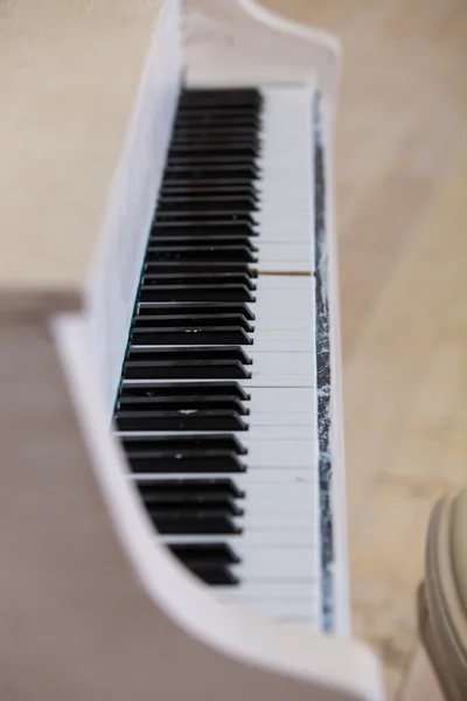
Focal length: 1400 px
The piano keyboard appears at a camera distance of 115.5 centimetres.
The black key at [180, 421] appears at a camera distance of 108.7 centimetres.
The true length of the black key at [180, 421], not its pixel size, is 10.2 centimetres.
